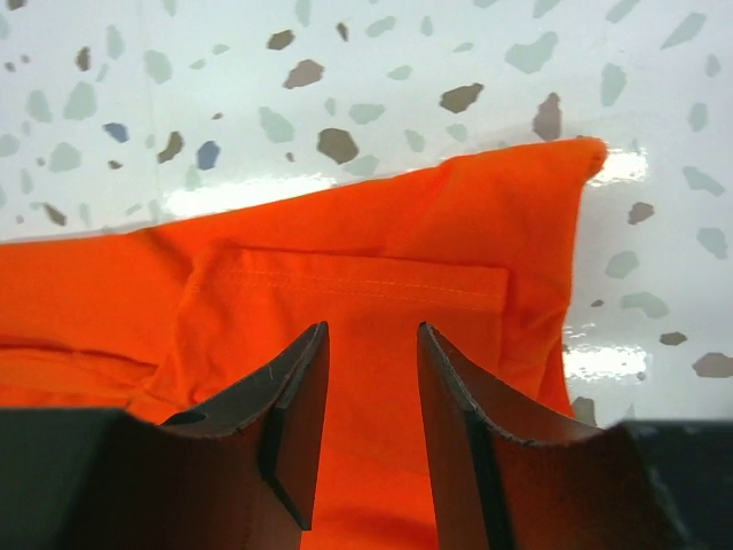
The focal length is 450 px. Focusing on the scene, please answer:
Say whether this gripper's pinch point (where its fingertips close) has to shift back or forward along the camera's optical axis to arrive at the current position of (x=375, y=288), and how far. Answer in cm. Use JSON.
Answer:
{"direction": "forward", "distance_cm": 5.8}

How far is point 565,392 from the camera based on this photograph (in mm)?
209

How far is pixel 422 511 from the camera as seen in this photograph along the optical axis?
229mm

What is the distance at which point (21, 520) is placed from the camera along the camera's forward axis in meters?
0.029

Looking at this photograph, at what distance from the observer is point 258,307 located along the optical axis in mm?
225

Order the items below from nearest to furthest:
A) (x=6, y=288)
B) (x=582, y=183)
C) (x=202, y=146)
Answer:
1. (x=582, y=183)
2. (x=202, y=146)
3. (x=6, y=288)

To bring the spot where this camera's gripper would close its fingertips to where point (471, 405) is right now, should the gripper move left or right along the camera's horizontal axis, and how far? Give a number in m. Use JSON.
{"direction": "right", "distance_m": 0.019}

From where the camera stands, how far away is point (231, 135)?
23.0cm

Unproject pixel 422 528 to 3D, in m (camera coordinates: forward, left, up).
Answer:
(0.228, -0.024, -0.126)

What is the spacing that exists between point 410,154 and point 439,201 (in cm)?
3.8

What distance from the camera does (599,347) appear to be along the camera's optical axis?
20.6cm

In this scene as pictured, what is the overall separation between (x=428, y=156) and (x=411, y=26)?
2.32 inches

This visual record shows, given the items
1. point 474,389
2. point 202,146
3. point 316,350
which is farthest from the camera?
point 202,146

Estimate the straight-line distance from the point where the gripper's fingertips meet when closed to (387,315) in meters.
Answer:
0.058

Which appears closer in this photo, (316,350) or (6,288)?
(316,350)

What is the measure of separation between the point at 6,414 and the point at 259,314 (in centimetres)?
19.3

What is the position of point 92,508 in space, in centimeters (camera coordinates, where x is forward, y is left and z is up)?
(3.2, 2.0, -1.6)

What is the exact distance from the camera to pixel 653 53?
0.186m

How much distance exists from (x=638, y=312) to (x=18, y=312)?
335mm

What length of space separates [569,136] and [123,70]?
0.230 metres

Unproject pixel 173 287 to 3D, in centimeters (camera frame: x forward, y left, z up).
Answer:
(23.1, 10.4, -0.3)

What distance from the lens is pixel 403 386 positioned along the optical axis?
213mm

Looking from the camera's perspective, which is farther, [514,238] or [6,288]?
[6,288]

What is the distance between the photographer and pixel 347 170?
0.220m

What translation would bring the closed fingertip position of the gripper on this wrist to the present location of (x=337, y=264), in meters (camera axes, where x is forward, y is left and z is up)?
(0.065, 0.017, 0.026)

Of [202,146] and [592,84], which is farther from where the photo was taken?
[202,146]

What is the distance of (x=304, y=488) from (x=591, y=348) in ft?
0.522
